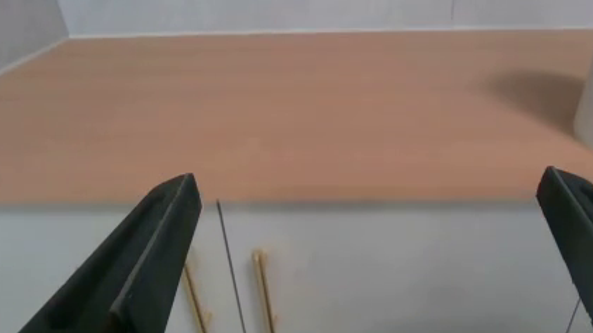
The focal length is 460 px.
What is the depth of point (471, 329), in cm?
55.8
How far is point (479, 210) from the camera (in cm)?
44.4
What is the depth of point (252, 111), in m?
0.561
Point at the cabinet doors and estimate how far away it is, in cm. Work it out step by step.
Location: (381, 299)
Edges: (252, 322), (567, 321)
Apparent size = sqrt((567 - 252)^2 + (322 - 321)^2) = 315 px
True size ≈ 38.4 cm
Depth = focal length * true size / apparent size = 460 * 38.4 / 315 = 56.1 cm
